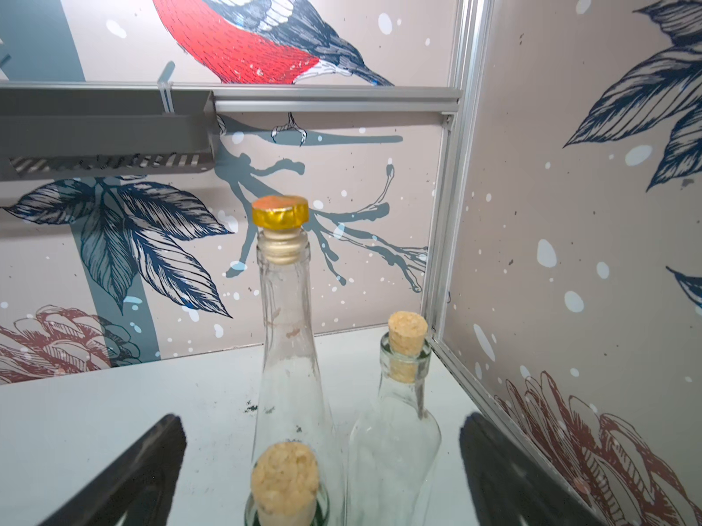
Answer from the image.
Looking at this photo, what's the depth of the surface at (298, 449)? Answer: Approximately 10.3 cm
From the camera, how far is the surface at (28, 259)? Answer: Approximately 42.8 cm
Could you estimate how far the surface at (66, 345) is from the camera? Answer: Approximately 48.7 cm
From the camera, how far is the surface at (398, 182)? Answer: Approximately 57.3 cm
Work out how far the surface at (344, 61) is from the camera's viewpoint. Answer: Approximately 47.3 cm
Give me the depth of the surface at (177, 497). Answer: Approximately 32.8 cm
